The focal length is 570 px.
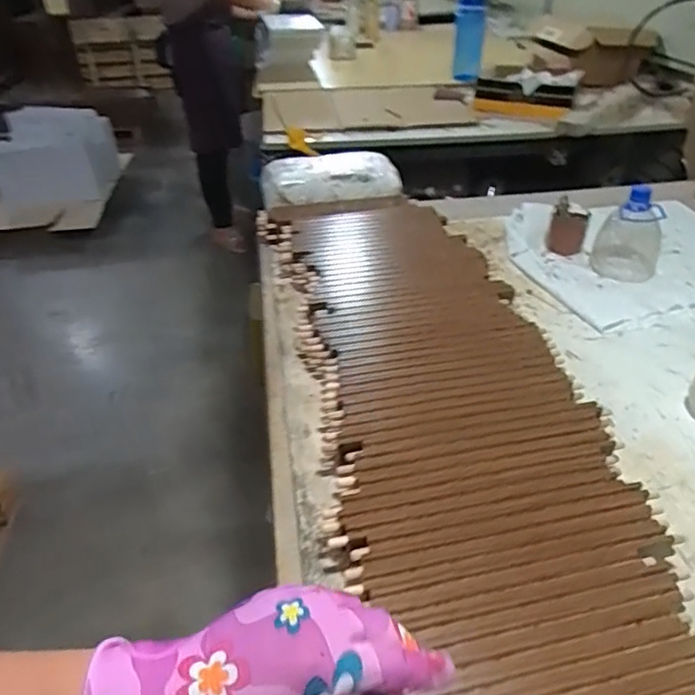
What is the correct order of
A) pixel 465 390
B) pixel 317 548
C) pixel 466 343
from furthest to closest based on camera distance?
pixel 466 343, pixel 465 390, pixel 317 548

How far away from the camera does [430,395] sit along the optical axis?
0.61 meters

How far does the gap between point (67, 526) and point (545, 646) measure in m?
1.76

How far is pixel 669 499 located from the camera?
563 millimetres

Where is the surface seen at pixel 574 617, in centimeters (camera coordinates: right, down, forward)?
(16.8, 19.9, 41.9)

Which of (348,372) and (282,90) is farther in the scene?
(282,90)

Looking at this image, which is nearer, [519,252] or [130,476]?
[519,252]

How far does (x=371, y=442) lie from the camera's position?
0.56 metres

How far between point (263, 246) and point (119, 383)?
1.68 m

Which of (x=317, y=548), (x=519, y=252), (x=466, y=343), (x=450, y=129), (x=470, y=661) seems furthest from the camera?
(x=450, y=129)

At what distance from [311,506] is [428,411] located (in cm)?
15.4

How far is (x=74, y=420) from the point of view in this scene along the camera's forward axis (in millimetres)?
2276

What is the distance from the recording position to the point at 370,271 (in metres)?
0.83

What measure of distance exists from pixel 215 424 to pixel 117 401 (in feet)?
2.04

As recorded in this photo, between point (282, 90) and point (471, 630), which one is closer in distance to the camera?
point (471, 630)

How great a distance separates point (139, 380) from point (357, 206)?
5.561 ft

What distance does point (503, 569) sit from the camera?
1.479 ft

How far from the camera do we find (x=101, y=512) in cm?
182.6

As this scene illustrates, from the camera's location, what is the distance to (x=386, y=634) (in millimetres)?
297

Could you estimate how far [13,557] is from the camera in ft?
5.61

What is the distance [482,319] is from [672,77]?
1.77m

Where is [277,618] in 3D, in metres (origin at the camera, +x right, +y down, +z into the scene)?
(-0.036, 0.139, 0.290)

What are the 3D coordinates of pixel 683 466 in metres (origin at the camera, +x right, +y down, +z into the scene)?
(0.352, 0.125, 0.594)
